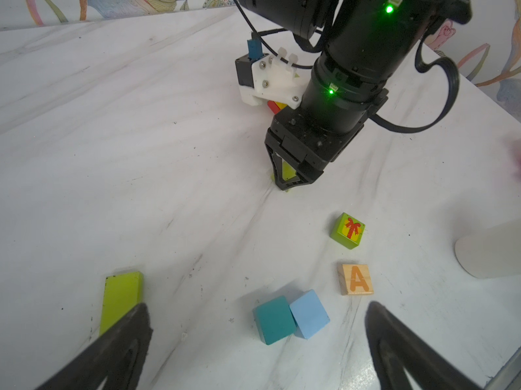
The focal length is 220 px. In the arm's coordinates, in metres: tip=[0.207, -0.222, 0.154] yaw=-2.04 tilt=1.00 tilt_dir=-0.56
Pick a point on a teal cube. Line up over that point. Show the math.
Teal cube: at (273, 315)
Spot straight below the gripper: (238, 323)
Offset right in the picture ≈ 0.031 m
Offset up in the picture ≈ 0.006 m
Picture right, in the arm's axes = (cos(yaw), sin(yaw)) = (cos(-2.04), sin(-2.04)) = (-0.452, -0.892)
Picture up, in the arm's axes = (-sin(yaw), cos(yaw)) = (0.892, -0.452)
Move = offset right * picture right + offset up * picture up = 0.031 * (-0.452, -0.892) + 0.006 * (0.892, -0.452) = (-0.009, -0.030) m
Target = tip + move = (0.207, -0.222) + (-0.009, -0.030) = (0.198, -0.252) m
Length of the move = sqrt((-0.009)^2 + (-0.030)^2) = 0.031 m
Lined up to begin with (within 0.02 m)? 0.031 >= 0.02, so no
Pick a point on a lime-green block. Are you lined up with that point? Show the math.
Lime-green block: at (347, 230)
Spot straight below the gripper: (238, 323)
Offset right in the picture ≈ 0.124 m
Offset up in the picture ≈ 0.087 m
Picture right, in the arm's axes = (cos(yaw), sin(yaw)) = (cos(-2.04), sin(-2.04)) = (-0.452, -0.892)
Picture up, in the arm's axes = (-sin(yaw), cos(yaw)) = (0.892, -0.452)
Move = offset right * picture right + offset up * picture up = 0.124 * (-0.452, -0.892) + 0.087 * (0.892, -0.452) = (0.022, -0.150) m
Target = tip + move = (0.207, -0.222) + (0.022, -0.150) = (0.229, -0.372) m
Length of the move = sqrt(0.022^2 + (-0.150)^2) = 0.152 m
Lined up (within 0.02 m)? 0.152 >= 0.02, so no
